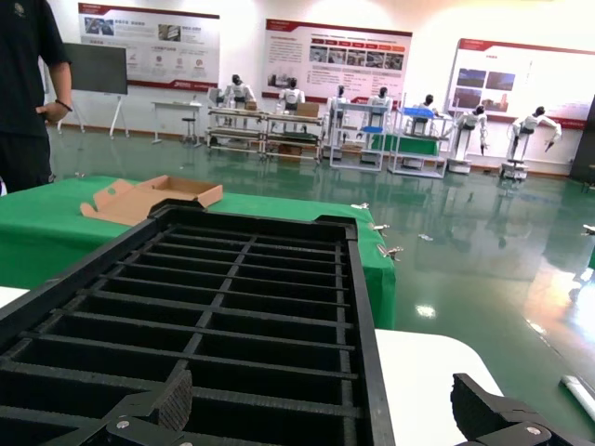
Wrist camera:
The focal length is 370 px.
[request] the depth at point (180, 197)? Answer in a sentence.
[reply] The camera depth at point (180, 197) is 1.28m.
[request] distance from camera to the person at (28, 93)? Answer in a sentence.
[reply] From the viewpoint of this photo, the person at (28, 93) is 1.50m away.
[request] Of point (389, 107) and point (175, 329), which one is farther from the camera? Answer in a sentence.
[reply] From the camera's viewpoint, the farther of point (175, 329) and point (389, 107) is point (389, 107).
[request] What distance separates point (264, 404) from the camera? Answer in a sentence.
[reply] Along the camera's viewing axis, point (264, 404) is 0.26m out.
